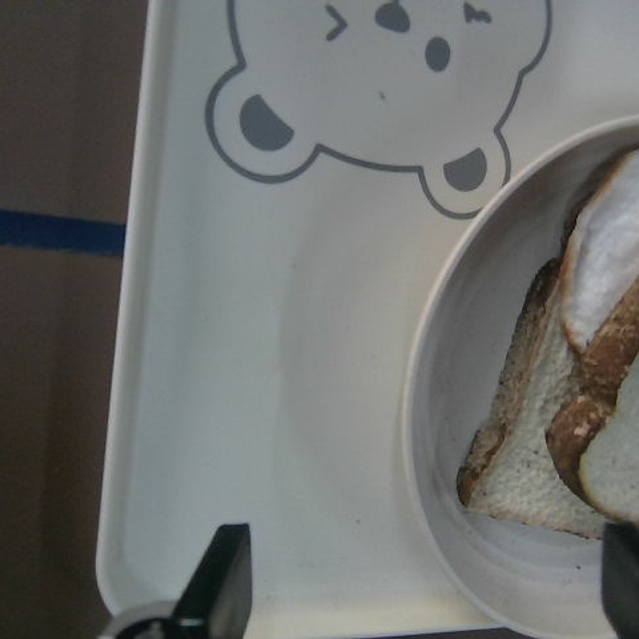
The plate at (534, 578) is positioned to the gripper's right.
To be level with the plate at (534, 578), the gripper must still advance 9.6 centimeters.
